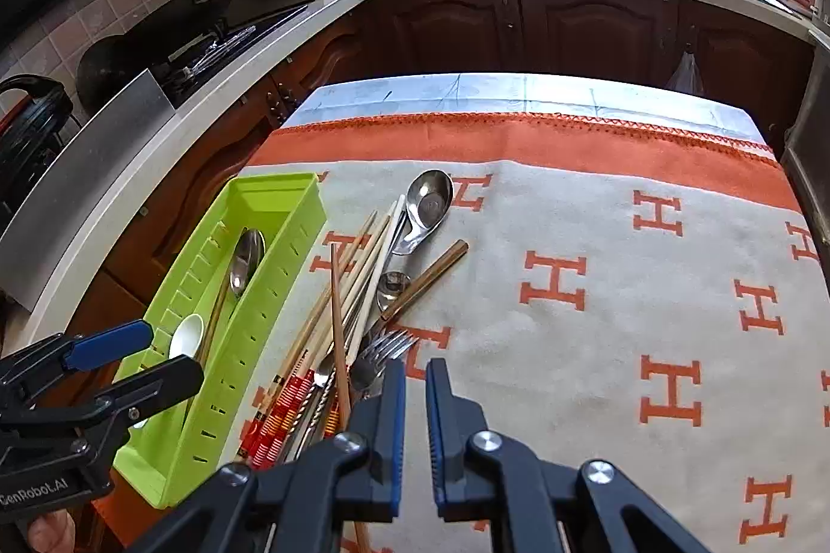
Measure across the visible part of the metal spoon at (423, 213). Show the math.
Real size ≈ 3.4 cm
Edge pixels: (406, 209), (443, 218)
Size in the image = sqrt((443 - 406)^2 + (218 - 209)^2) = 38 px
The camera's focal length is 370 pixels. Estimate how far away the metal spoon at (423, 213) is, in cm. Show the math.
Depth = focal length * real size / size in the image = 370 * 3.4 / 38 = 33.1 cm
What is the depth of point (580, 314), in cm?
22.7
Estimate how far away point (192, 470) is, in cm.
19.4
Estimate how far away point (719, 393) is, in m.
0.167
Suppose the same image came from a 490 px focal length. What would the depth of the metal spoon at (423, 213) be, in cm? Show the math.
Depth = focal length * real size / size in the image = 490 * 3.4 / 38 = 43.8 cm
